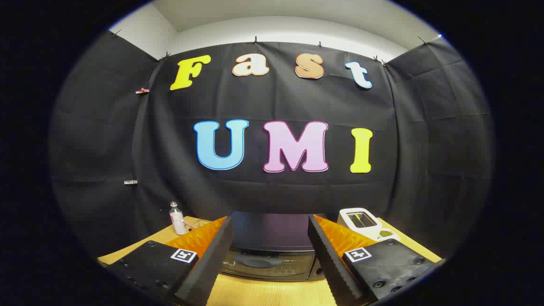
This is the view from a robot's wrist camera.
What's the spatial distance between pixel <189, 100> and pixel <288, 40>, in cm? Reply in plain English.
Around 87.9 cm, point to point.
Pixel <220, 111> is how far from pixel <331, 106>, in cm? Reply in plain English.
That's roughly 65.0 cm.
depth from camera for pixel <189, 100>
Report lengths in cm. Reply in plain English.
Pixel <189, 100> sits about 81.4 cm away.
